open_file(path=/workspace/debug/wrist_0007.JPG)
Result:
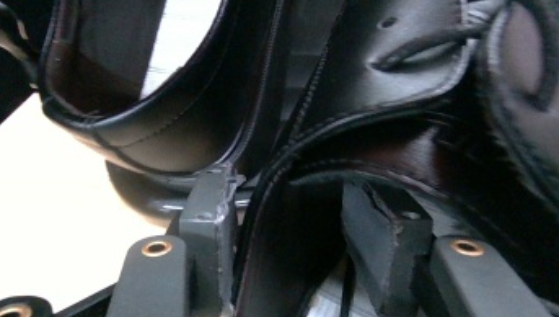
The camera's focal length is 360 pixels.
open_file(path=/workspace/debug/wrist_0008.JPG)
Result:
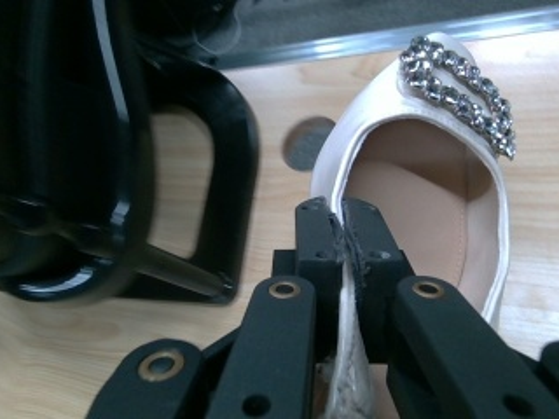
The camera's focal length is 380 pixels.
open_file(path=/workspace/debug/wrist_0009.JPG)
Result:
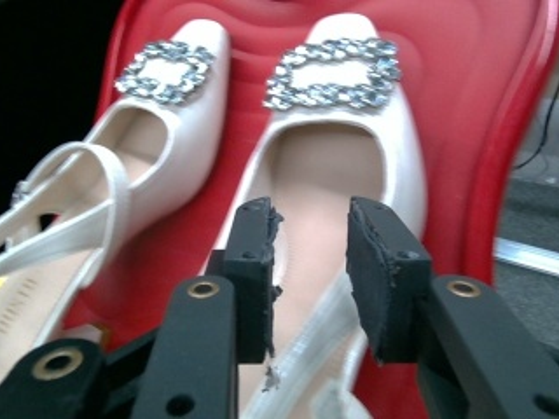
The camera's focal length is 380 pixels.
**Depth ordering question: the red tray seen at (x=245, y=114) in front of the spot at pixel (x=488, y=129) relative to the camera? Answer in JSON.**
{"estimate": false}

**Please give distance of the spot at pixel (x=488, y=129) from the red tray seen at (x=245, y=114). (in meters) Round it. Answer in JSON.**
{"estimate_m": 0.13}

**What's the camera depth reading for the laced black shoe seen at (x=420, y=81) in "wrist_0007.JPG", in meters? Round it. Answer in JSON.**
{"estimate_m": 0.08}

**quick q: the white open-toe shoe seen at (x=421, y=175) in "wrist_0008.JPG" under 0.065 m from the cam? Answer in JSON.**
{"estimate": false}

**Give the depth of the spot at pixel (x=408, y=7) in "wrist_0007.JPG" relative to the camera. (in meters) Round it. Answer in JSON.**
{"estimate_m": 0.10}

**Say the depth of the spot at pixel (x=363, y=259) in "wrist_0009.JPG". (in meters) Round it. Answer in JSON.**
{"estimate_m": 0.09}

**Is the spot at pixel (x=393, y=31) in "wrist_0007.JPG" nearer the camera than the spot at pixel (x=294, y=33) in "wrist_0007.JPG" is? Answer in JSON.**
{"estimate": true}

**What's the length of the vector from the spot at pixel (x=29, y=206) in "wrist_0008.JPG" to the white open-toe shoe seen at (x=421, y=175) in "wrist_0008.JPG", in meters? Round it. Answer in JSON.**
{"estimate_m": 0.16}

